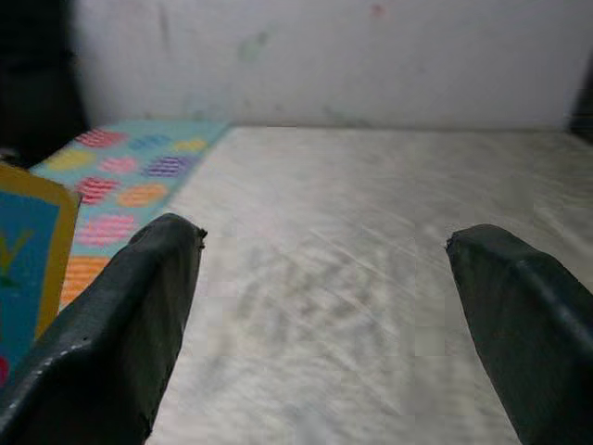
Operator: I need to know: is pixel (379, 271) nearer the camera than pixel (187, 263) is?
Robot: No
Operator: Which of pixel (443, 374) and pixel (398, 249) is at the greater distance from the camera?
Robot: Pixel (398, 249)
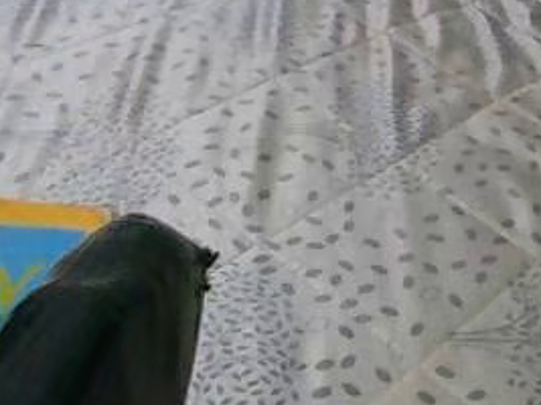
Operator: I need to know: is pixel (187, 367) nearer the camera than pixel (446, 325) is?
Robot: Yes
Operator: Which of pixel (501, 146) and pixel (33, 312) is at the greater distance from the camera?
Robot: Pixel (501, 146)
